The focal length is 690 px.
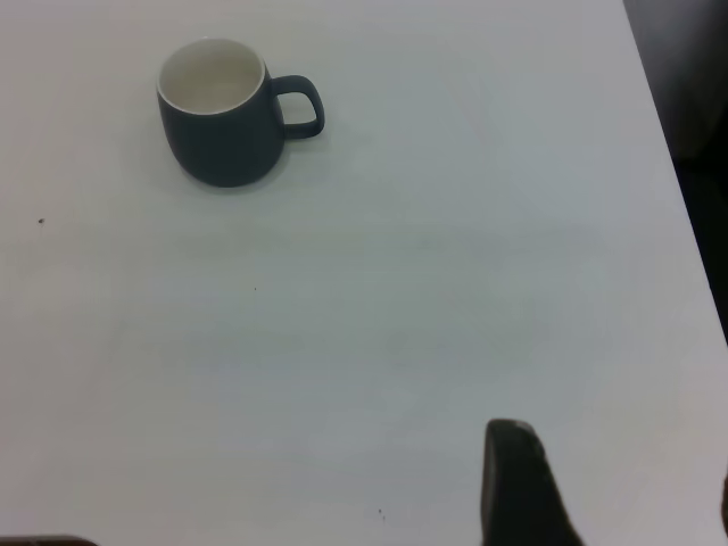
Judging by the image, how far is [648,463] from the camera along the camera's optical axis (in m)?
0.459

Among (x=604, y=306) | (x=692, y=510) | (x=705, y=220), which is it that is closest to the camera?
(x=692, y=510)

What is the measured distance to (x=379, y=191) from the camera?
571mm

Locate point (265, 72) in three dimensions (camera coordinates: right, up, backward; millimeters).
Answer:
(-68, 153, -513)

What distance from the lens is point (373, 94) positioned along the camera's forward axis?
623 millimetres

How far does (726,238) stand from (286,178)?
2.321 ft

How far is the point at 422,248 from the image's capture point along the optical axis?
0.544 m

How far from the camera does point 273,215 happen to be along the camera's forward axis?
0.561m

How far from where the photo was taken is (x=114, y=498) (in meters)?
0.455

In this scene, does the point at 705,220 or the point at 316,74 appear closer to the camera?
the point at 316,74

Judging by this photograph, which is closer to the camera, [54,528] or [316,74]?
[54,528]

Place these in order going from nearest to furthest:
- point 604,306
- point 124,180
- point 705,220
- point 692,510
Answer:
point 692,510
point 604,306
point 124,180
point 705,220

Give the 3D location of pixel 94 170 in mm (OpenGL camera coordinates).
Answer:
(-221, 92, -587)

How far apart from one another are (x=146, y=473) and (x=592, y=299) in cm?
34.0

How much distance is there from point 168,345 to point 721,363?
395 millimetres

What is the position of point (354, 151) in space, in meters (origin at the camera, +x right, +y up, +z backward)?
(-0.003, 0.109, -0.592)

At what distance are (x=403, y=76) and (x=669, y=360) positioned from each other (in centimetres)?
33.1

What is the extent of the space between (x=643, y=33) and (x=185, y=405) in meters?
0.993

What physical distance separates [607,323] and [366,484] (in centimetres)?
21.1

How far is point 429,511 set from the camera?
44.7 centimetres

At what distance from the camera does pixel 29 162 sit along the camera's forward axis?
592mm

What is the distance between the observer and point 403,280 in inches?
20.86
